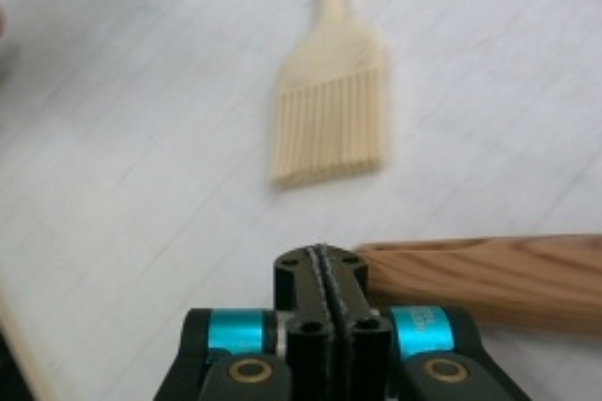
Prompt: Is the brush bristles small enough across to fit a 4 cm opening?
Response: yes

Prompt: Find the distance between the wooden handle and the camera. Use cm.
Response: 9.0 cm

